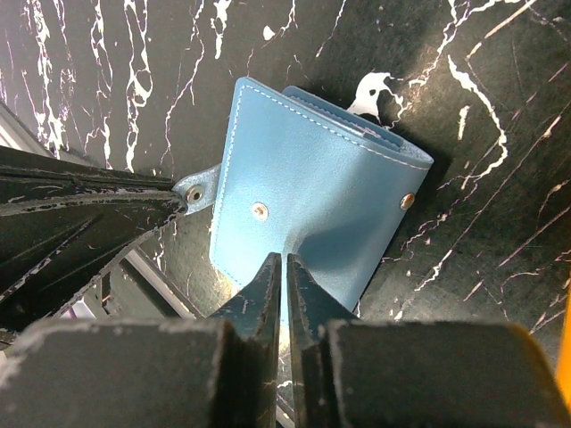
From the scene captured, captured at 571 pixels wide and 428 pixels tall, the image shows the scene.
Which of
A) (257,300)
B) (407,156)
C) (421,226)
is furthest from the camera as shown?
(421,226)

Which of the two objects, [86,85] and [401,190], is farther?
[86,85]

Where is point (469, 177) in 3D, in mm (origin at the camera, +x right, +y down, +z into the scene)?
(63, -14, 120)

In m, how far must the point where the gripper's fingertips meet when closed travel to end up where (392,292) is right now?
0.049

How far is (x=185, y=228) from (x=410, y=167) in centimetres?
16.9

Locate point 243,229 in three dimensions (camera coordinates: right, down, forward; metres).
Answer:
(-0.022, 0.006, 0.166)

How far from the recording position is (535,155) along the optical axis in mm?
107

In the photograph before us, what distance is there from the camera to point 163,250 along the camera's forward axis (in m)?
0.268

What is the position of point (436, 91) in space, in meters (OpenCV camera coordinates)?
(0.051, -0.043, 0.119)

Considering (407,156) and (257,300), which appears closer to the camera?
(257,300)

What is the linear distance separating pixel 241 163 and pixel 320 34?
0.061 metres

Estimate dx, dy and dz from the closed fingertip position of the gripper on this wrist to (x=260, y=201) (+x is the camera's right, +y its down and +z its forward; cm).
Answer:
(-1.1, -2.7, 0.4)

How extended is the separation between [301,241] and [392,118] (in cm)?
6.1

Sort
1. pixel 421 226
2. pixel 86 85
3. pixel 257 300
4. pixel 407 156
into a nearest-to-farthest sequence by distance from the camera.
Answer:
1. pixel 257 300
2. pixel 407 156
3. pixel 421 226
4. pixel 86 85

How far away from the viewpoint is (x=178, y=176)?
226 mm

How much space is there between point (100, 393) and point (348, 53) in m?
0.136

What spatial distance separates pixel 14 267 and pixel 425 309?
157 millimetres

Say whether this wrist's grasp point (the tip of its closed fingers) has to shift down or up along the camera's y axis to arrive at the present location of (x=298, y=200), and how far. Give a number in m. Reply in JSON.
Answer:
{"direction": "up", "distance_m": 0.026}

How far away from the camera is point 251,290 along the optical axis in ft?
0.332

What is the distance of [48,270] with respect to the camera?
0.432 feet

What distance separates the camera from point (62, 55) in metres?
0.277

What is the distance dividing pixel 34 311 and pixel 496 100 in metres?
0.182

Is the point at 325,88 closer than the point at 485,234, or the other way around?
the point at 485,234

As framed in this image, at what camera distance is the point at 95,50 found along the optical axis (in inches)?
9.66

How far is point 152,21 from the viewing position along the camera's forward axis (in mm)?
199

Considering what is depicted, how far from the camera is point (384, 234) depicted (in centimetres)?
13.1

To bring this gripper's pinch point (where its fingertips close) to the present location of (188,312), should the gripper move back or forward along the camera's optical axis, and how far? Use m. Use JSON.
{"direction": "forward", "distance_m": 0.124}
